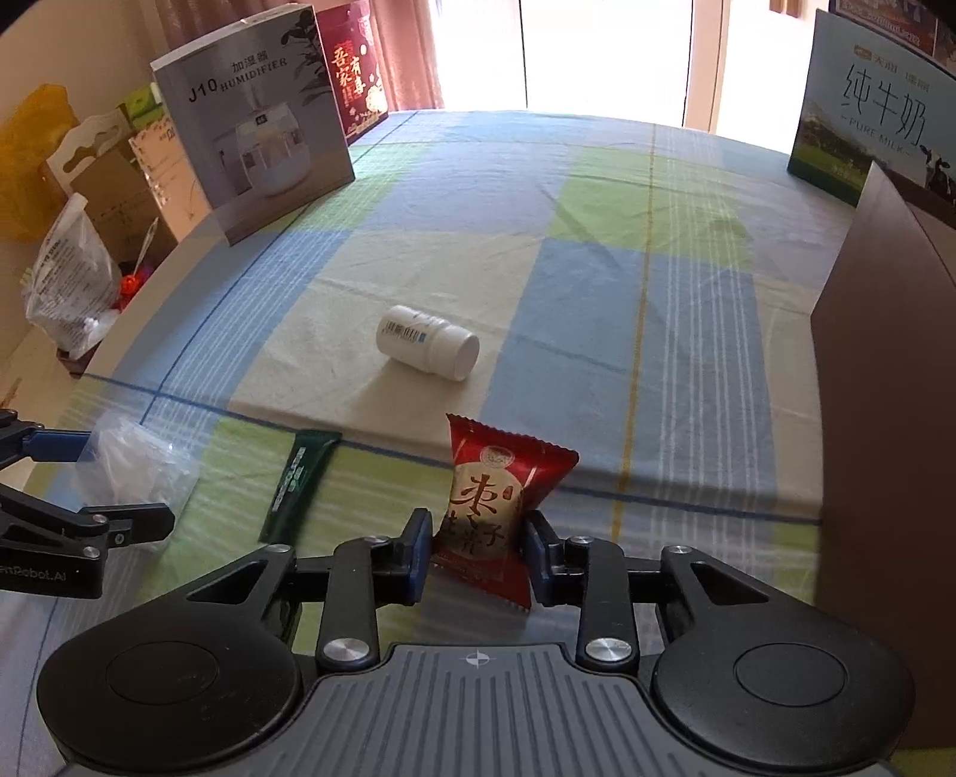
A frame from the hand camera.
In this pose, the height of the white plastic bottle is three centimetres.
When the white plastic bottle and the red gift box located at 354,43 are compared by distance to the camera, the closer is the white plastic bottle.
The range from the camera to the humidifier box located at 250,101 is twenty-five centimetres.
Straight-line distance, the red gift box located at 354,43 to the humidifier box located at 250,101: eighteen centimetres.
